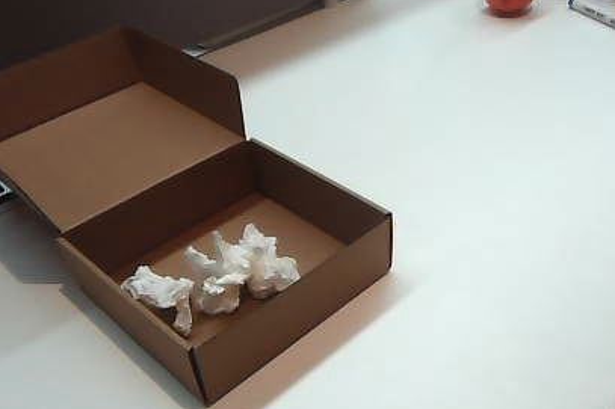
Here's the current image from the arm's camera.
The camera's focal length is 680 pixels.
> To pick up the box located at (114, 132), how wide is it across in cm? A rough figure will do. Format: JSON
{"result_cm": 22}
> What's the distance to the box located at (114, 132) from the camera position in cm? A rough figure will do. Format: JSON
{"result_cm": 68}
